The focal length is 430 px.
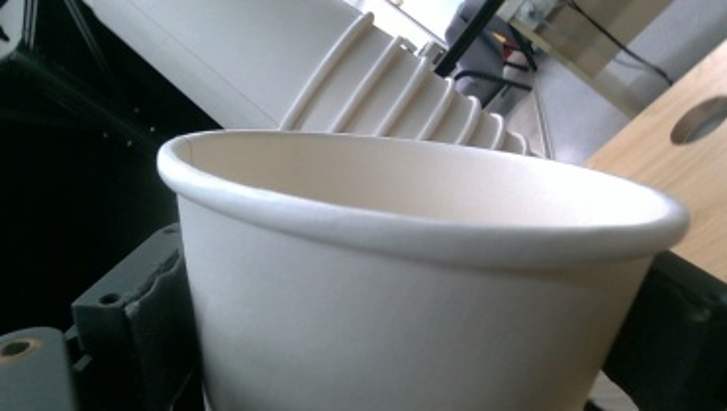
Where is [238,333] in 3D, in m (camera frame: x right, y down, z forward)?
(-0.017, 0.017, 0.056)

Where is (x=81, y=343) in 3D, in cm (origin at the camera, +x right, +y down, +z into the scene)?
(-4.1, 2.0, 6.0)

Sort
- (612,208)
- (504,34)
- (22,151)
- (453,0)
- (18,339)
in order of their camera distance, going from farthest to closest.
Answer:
(453,0) → (504,34) → (22,151) → (612,208) → (18,339)

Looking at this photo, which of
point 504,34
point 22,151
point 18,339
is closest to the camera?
point 18,339

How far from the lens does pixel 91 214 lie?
1.380 m

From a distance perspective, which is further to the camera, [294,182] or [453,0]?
[453,0]

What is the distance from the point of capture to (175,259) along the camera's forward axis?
73 millimetres

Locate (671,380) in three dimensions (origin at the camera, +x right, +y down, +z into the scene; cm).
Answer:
(4.8, 2.7, 6.6)

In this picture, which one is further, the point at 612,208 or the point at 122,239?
the point at 122,239

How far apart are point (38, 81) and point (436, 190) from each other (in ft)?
5.587

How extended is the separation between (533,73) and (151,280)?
3.751 meters

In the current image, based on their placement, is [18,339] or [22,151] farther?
[22,151]

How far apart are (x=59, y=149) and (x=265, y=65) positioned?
1560 mm

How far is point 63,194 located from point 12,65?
441 mm

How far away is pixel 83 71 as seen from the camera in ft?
4.662

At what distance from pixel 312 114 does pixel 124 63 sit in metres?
1.530

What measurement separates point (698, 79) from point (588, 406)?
34.4 cm

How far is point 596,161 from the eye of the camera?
0.470 meters

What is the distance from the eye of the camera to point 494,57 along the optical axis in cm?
341.4

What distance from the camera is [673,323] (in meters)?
0.066

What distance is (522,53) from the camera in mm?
3608

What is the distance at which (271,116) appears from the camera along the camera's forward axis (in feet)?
0.566

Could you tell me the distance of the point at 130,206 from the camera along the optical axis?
1.457 meters
